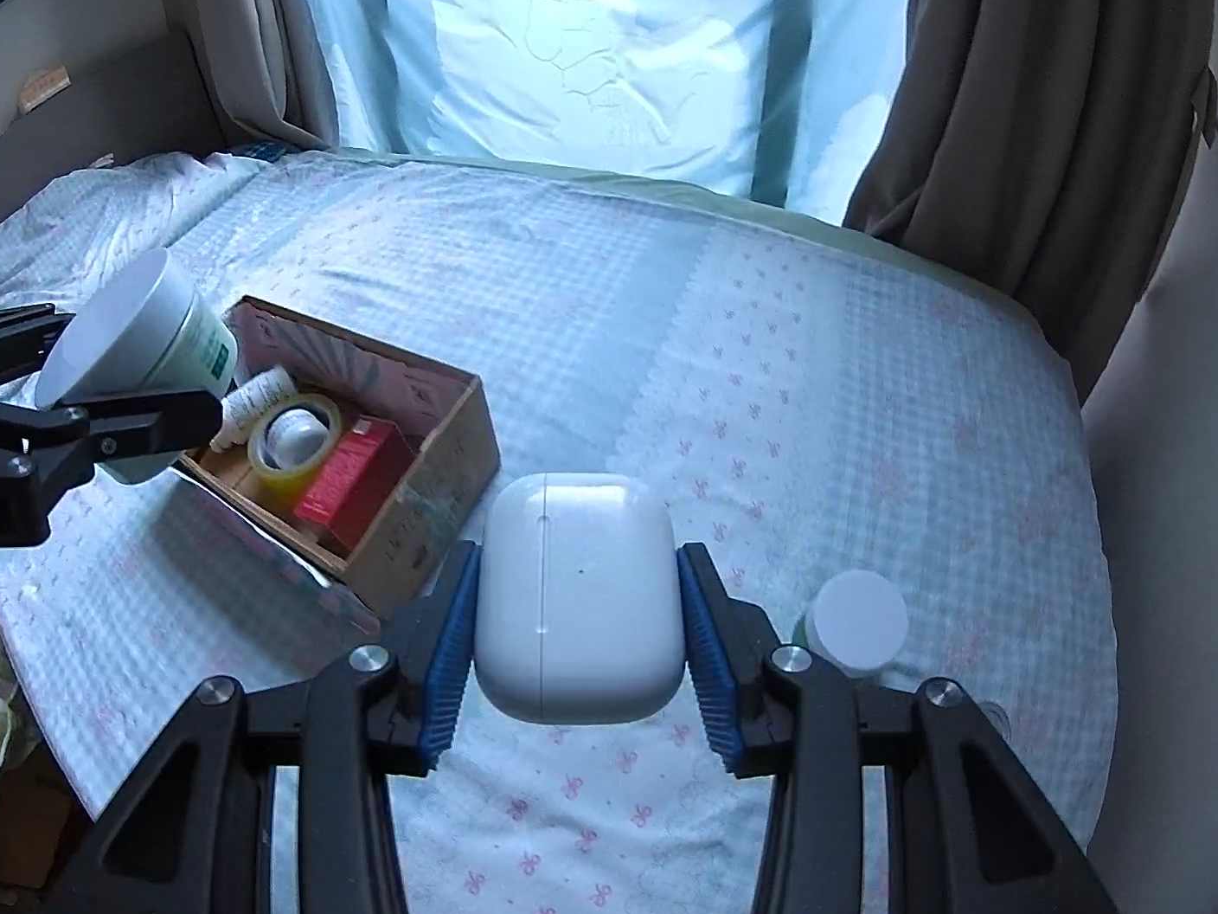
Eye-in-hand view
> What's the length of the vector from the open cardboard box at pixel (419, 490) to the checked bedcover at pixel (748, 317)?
35.7 cm
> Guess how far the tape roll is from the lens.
38.1 cm
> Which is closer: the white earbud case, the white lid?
the white earbud case
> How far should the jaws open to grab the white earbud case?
4.0 cm
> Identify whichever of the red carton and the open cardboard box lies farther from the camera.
the red carton
